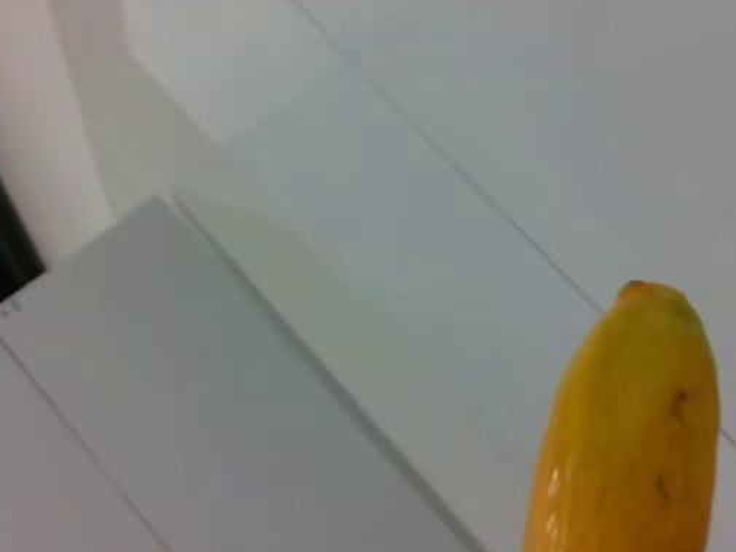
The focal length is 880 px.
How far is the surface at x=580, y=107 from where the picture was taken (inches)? 22.0in, roughly.
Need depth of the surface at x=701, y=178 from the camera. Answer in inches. About 20.4in from the camera.
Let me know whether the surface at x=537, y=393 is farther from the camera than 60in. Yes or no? no
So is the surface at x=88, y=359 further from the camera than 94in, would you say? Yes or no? no
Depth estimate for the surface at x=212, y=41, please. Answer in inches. I'd say 35.8in.
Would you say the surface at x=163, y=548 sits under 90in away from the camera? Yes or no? yes
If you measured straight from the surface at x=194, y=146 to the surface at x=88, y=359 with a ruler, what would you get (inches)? They're about 16.3in apart.
